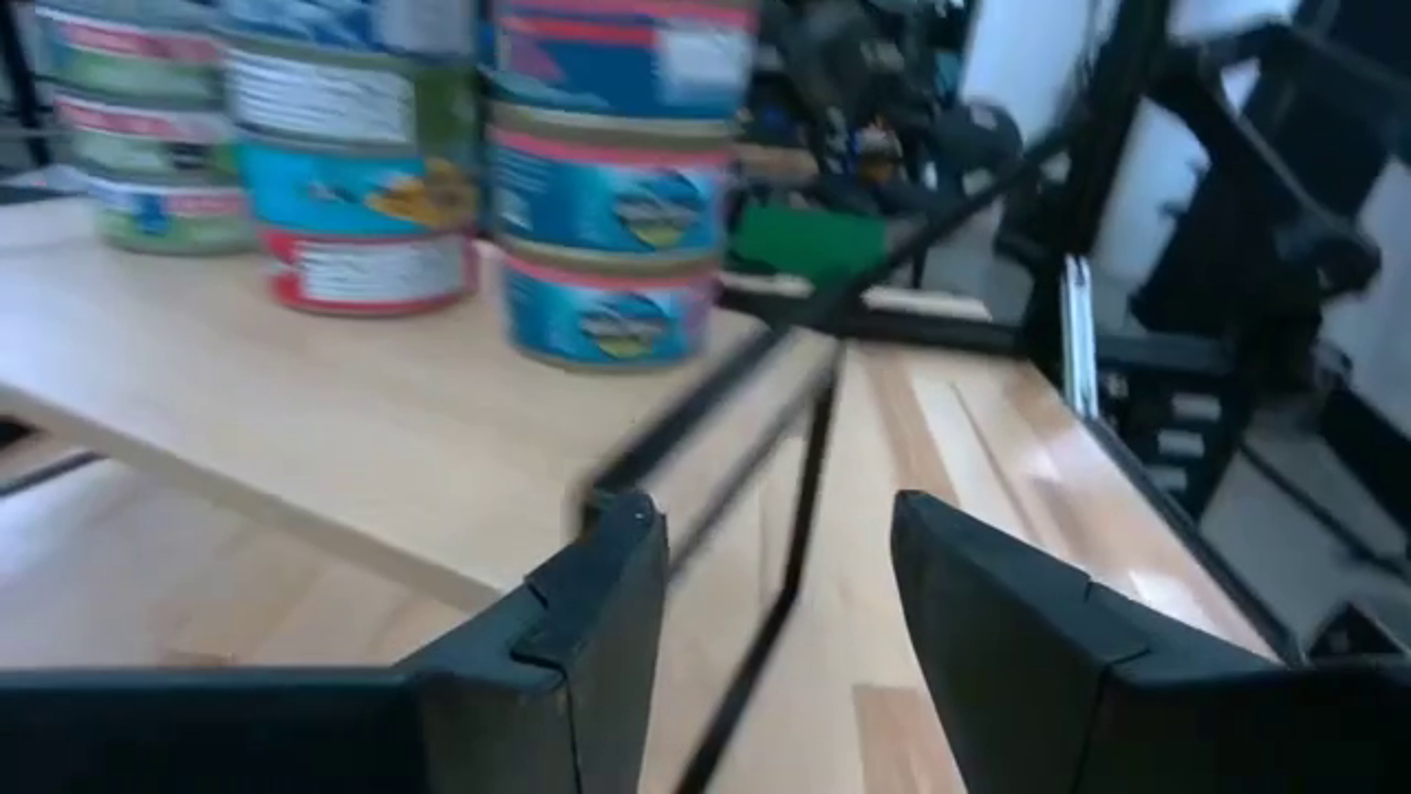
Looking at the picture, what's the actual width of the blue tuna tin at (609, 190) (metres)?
0.039
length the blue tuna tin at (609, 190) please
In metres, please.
0.075
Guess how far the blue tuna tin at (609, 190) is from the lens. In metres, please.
0.217
